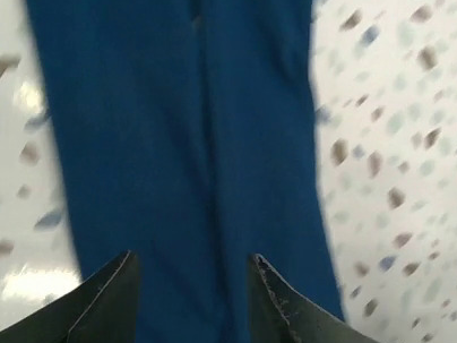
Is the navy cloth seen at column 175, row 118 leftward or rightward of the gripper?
Left.
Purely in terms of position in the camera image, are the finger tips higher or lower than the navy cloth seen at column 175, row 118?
Lower.
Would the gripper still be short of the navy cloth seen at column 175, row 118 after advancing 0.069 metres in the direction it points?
Yep.
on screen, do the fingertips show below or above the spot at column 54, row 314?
Above.
